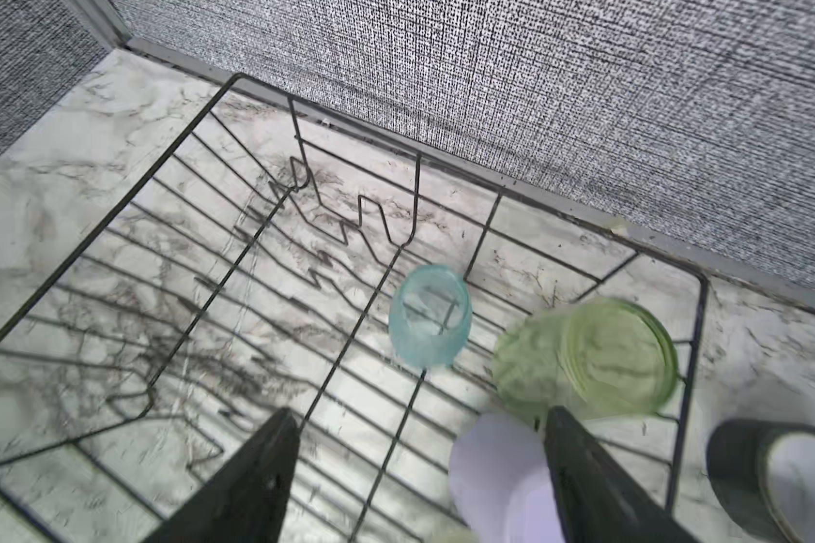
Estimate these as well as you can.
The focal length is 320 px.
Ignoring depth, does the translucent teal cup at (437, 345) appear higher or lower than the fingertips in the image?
higher
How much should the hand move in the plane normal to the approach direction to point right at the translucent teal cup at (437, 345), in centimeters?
right: 1.0 centimeters / down: 7.2 centimeters
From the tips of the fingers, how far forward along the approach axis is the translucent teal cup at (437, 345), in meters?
0.112 meters
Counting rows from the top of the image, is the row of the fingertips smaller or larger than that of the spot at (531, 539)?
smaller
